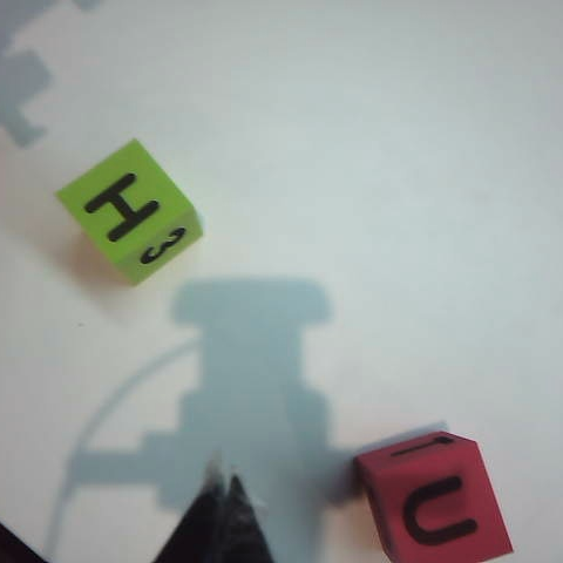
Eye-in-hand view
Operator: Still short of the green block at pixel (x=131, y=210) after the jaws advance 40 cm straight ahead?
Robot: No
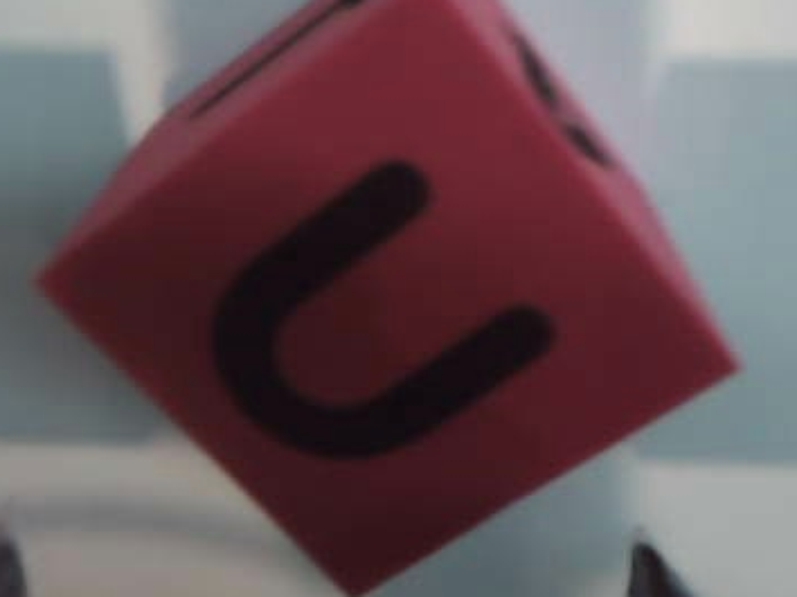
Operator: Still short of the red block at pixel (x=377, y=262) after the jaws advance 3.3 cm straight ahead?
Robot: No
